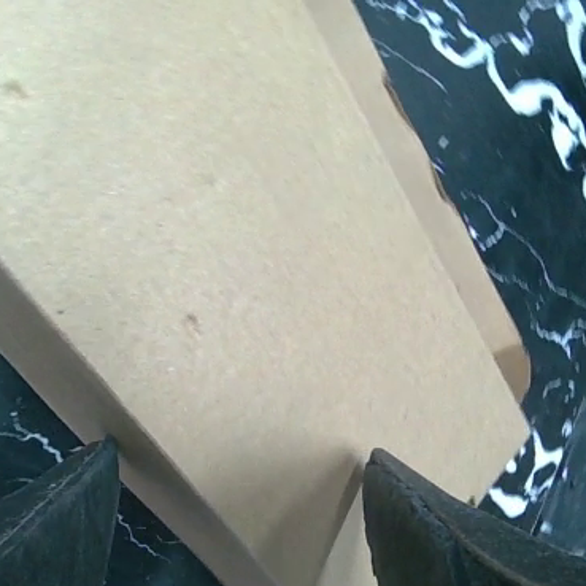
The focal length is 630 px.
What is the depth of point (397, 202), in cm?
15.1
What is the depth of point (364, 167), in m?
0.145
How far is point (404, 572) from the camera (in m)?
0.111
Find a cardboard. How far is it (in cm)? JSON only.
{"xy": [153, 194], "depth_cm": 12.0}
